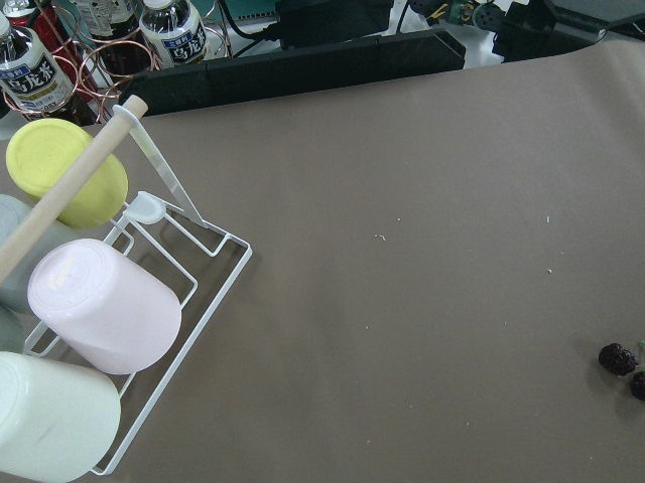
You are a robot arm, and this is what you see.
Input: the point at x=133, y=383 or the point at x=142, y=198 nearer to camera
Output: The point at x=142, y=198.
Input: camera to the point at x=450, y=247 distance pls
A rough figure will do.
Output: 45 centimeters.
Input: Less than 22 centimeters from the camera: is that where the point at x=45, y=57 is? (Y/N)
Output: N.
Input: What's the range from the camera to the point at x=455, y=416? A rough figure will do.
Output: 39 centimeters.
Input: If you measured from the camera, how much farther would the point at x=350, y=417 be than the point at x=120, y=294? A rough figure will do.
Output: 11 centimeters.
